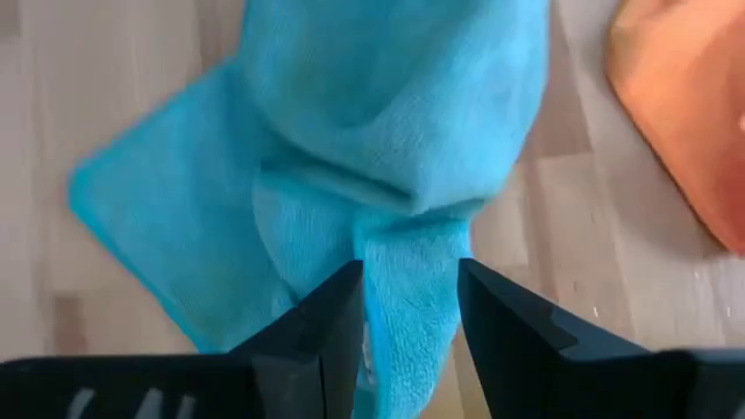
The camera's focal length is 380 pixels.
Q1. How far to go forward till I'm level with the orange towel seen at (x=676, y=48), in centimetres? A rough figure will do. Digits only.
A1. 11

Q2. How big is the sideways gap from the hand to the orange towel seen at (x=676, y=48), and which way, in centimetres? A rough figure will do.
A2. right by 14

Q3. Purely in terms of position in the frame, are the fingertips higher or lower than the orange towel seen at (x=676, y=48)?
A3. lower

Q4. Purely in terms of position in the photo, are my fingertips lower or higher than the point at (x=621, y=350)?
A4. higher

